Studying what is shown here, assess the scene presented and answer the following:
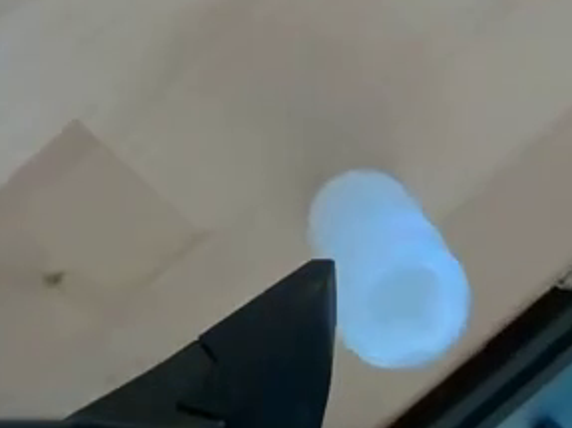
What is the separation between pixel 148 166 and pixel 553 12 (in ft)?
0.422

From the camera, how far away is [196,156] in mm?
193

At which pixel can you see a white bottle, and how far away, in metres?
(387,267), 0.144 metres

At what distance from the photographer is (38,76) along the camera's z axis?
0.600 ft

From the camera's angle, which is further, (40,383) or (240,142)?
(40,383)

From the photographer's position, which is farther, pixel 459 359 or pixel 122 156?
pixel 459 359

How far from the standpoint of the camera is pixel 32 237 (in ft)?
0.649

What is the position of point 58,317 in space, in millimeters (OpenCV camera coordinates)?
(-66, 30, 207)

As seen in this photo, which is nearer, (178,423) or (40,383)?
(178,423)

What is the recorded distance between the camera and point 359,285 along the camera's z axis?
14.3cm

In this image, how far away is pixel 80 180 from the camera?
0.633 ft

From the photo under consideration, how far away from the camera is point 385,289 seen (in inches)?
5.64

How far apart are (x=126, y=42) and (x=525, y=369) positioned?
0.169m

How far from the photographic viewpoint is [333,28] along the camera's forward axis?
0.597 feet

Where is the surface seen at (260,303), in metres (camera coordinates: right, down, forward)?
(-0.003, 0.012, 0.087)

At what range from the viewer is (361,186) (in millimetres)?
187

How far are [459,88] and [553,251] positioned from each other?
0.068 metres

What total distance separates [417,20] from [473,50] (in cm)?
2.0
